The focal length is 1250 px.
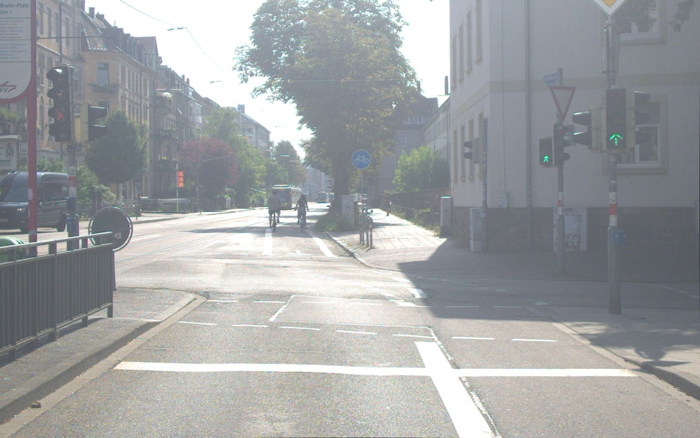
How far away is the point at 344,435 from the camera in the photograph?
27.2 feet

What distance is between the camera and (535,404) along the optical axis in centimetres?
967

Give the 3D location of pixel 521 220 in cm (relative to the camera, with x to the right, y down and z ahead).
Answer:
(420, 13, 3018)

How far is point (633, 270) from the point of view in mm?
25618

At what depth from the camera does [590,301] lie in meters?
19.0

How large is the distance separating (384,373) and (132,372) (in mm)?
2247

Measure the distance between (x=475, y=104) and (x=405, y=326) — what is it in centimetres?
2208

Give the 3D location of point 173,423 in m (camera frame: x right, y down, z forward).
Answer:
(-1.20, 1.43, 8.59)

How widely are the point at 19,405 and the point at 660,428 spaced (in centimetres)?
445

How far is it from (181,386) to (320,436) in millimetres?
2402

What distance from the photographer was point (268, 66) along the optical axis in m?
68.7

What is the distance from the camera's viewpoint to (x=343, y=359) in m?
12.1

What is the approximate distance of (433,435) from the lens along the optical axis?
8419 millimetres

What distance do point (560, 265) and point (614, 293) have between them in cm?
706

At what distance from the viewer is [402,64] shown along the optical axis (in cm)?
6042

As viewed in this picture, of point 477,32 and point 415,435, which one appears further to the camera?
point 477,32

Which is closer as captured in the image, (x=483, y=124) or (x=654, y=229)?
(x=654, y=229)

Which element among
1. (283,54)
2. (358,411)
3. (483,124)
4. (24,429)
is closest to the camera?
(24,429)

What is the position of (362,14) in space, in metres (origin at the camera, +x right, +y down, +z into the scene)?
(0.74, -9.55, 60.18)

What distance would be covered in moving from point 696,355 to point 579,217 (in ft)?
55.7

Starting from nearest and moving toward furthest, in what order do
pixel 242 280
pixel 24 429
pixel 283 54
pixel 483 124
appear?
pixel 24 429, pixel 242 280, pixel 483 124, pixel 283 54

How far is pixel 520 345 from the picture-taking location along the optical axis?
1367 centimetres

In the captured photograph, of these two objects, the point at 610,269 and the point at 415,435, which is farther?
the point at 610,269
